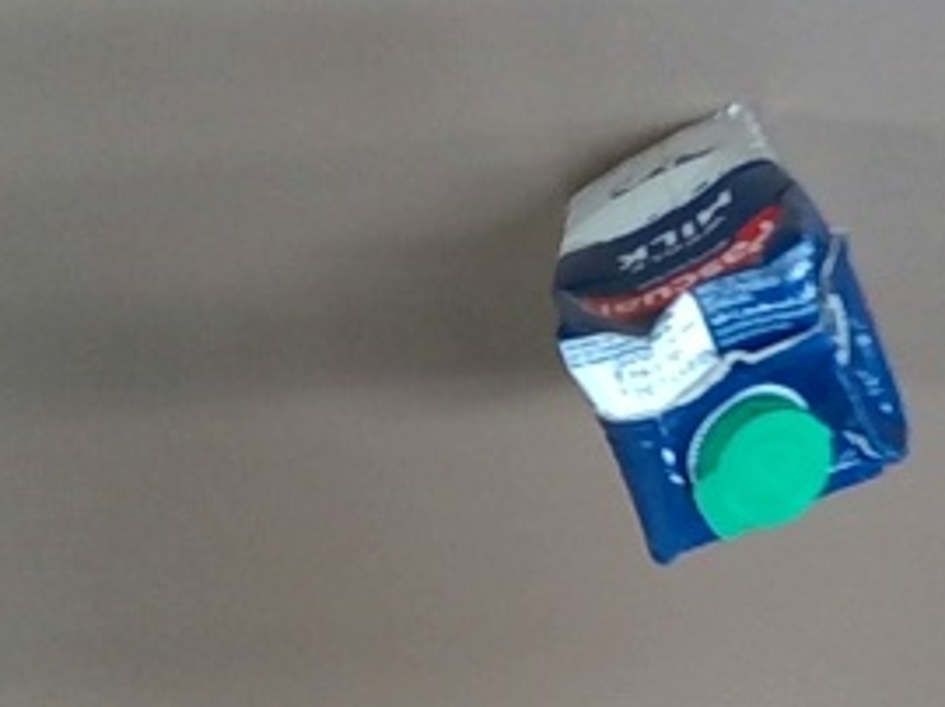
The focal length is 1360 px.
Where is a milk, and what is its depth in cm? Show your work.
Pixel: (719, 376)
Opposite edges: (581, 395), (851, 270)
Size in pixels = √((851 − 581)² + (395 − 270)²) = 298 px
True size ≈ 7.3 cm
Depth = focal length × true size ÷ size in pixels = 1360 × 7.3 ÷ 298 = 33.3 cm
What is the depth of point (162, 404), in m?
0.52
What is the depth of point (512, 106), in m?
0.48
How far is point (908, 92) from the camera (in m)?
0.48
